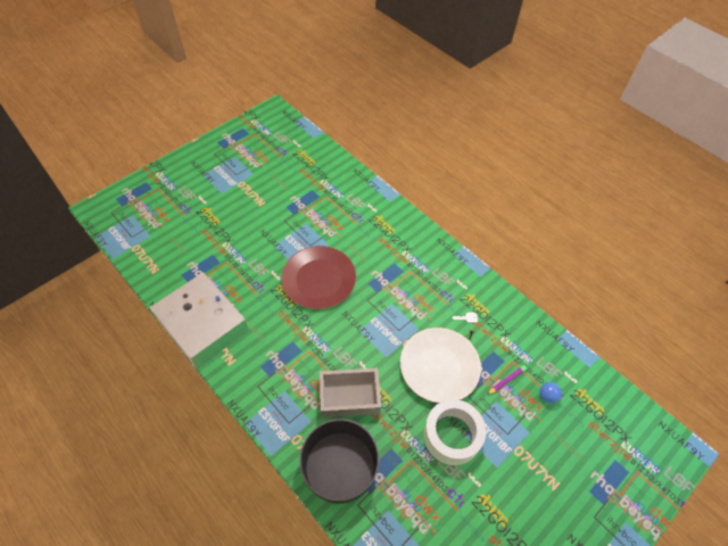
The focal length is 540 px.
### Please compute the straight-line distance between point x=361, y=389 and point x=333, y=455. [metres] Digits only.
0.136

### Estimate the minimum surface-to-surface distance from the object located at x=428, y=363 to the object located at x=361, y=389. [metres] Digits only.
0.048

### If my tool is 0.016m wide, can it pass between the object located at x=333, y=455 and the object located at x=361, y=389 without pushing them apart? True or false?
true

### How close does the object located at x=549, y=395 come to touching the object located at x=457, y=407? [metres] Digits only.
0.138

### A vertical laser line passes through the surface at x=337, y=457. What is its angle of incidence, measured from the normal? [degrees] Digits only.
0

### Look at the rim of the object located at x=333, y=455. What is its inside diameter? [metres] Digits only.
0.132

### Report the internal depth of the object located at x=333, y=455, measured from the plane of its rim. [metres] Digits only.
0.062

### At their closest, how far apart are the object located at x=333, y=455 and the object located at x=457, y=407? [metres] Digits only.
0.096

